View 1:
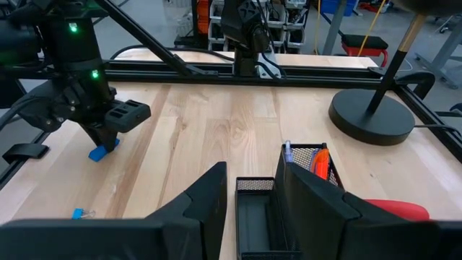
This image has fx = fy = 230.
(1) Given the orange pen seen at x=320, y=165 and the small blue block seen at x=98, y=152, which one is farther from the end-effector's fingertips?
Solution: The small blue block
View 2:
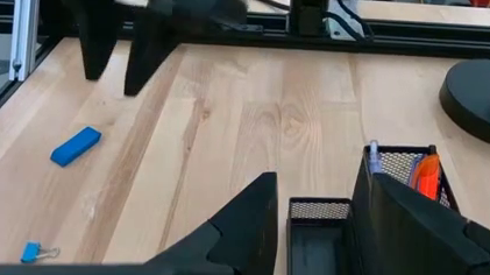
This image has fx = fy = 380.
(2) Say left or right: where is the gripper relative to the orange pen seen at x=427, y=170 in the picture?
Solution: Left
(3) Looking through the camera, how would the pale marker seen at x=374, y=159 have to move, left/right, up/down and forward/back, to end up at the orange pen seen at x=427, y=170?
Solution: Right 0.030 metres, down 0.005 metres and back 0.023 metres
